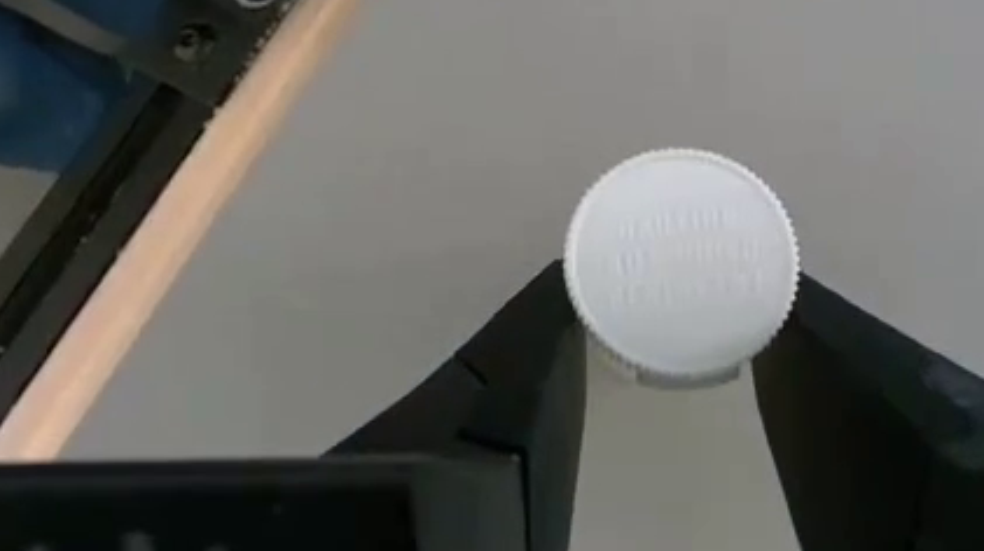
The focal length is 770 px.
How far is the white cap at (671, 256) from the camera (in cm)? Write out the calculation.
True span ≈ 2.7 cm
Opposite edges: (592, 184), (766, 344)
Span in pixels = √((766 − 592)² + (344 − 184)²) = 236 px
Depth = focal length × true span ÷ span in pixels = 770 × 2.7 ÷ 236 = 8.8 cm
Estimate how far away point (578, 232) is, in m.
0.09
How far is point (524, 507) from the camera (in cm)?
6.3
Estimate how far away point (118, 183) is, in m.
0.15
